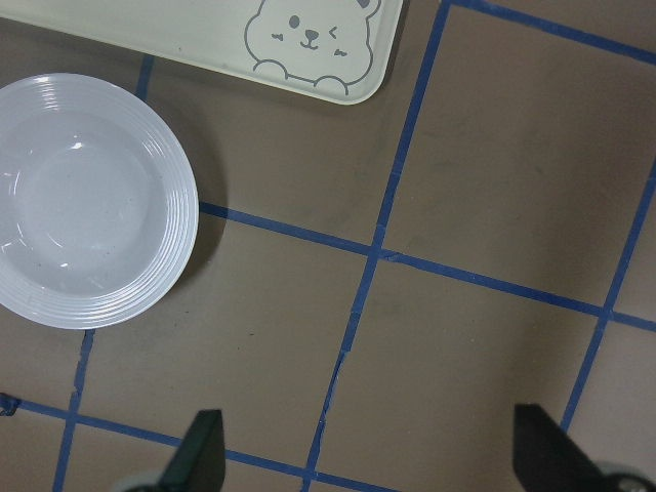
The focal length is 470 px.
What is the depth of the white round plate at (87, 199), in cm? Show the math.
Actual size ≈ 22.0 cm
Edge pixels: (99, 80), (99, 327)
Apparent size = 327 - 80 = 247 px
Distance = focal length * actual size / apparent size = 470 * 22.0 / 247 = 41.9 cm
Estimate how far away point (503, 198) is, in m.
0.451
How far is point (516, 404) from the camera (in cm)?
48.1
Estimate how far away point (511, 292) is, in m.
0.464
